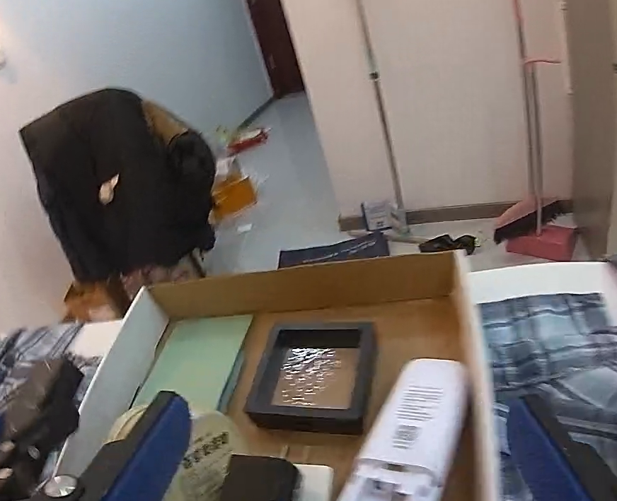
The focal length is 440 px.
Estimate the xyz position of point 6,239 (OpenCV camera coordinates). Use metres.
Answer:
(-1.307, -0.067, 1.545)

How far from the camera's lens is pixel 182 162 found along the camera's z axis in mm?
1337

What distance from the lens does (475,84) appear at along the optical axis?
1321mm

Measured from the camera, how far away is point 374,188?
1.671m

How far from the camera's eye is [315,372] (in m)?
0.258

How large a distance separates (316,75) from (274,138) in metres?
1.752

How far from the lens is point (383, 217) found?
1693mm

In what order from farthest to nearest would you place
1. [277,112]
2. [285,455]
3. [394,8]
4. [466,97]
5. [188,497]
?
1. [277,112]
2. [466,97]
3. [394,8]
4. [285,455]
5. [188,497]

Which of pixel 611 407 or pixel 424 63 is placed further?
pixel 424 63

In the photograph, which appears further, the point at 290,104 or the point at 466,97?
the point at 290,104

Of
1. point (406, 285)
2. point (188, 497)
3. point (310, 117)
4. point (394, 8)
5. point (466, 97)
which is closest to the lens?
point (188, 497)

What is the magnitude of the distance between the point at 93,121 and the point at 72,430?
1317 millimetres

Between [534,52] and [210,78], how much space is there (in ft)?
8.447

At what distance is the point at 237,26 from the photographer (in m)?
3.582

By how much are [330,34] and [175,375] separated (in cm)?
137.4

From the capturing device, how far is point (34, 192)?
5.572ft

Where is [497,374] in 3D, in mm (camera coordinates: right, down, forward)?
(108, 71, 226)

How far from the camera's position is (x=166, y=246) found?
1.437m

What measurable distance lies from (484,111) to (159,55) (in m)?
2.180

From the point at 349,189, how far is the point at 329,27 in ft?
2.091

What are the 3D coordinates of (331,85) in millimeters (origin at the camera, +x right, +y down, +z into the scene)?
(74, -589, 1476)

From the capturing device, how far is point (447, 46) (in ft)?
4.200

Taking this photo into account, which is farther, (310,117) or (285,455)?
(310,117)
